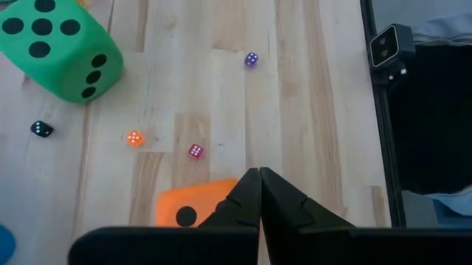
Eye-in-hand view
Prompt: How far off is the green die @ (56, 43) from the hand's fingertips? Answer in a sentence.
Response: The gap from the gripper tips to the green die @ (56, 43) is around 8.9 in.

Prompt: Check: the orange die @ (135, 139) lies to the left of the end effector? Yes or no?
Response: yes

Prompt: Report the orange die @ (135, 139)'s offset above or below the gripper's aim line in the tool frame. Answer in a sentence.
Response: The up/down offset of the orange die @ (135, 139) from the tool axis, in the gripper's own frame, is 1.6 in down.

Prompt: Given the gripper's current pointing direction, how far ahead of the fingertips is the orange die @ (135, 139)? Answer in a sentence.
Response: The approach-axis offset between the TCP and the orange die @ (135, 139) is 6.1 in.

